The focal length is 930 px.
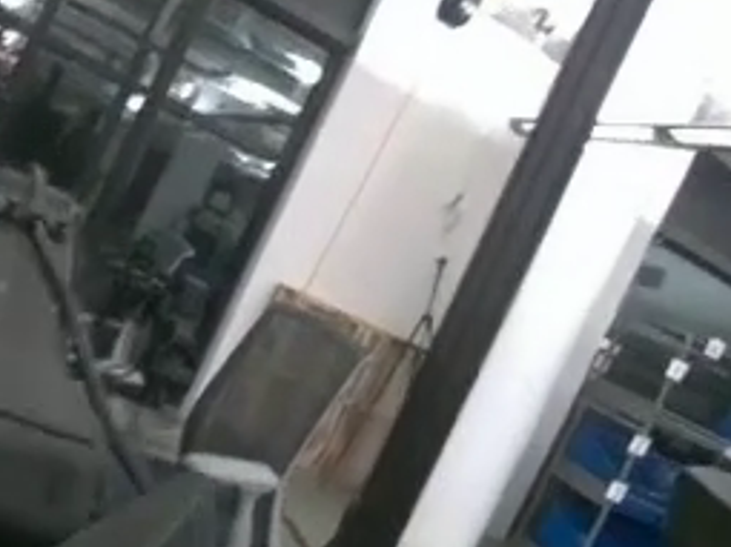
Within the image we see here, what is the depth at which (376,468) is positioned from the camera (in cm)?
71.0

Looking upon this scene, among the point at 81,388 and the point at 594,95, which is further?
the point at 594,95

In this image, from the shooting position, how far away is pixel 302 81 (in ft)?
15.241

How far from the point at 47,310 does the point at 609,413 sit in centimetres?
487.9

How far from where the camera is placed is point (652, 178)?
4639 millimetres

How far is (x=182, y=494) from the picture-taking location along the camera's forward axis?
0.094 meters

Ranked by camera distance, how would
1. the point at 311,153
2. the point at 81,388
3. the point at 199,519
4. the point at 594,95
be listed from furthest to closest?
the point at 311,153 > the point at 594,95 > the point at 81,388 > the point at 199,519

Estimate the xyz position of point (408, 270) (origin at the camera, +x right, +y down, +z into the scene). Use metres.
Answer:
(0.212, -0.007, 4.654)

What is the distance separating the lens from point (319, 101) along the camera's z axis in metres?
4.657

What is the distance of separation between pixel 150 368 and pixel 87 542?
1923 millimetres

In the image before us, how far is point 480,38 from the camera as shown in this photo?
15.326ft

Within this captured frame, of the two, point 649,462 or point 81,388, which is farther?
point 649,462

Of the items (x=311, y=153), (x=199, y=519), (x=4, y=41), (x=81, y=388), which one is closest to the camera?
(x=199, y=519)

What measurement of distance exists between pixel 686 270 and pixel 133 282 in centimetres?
362.7

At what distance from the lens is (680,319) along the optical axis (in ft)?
16.816

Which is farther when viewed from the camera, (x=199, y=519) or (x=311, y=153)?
(x=311, y=153)

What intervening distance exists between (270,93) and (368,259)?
0.943 meters

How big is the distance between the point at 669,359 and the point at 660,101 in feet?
6.041

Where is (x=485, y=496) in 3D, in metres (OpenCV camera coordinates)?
(0.608, 1.137, 4.652)

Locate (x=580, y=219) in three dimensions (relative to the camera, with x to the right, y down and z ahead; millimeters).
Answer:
(1055, -262, 4599)

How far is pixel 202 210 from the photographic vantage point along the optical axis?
4579mm

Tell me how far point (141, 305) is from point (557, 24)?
304.8cm

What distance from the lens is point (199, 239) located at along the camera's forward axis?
457.6cm
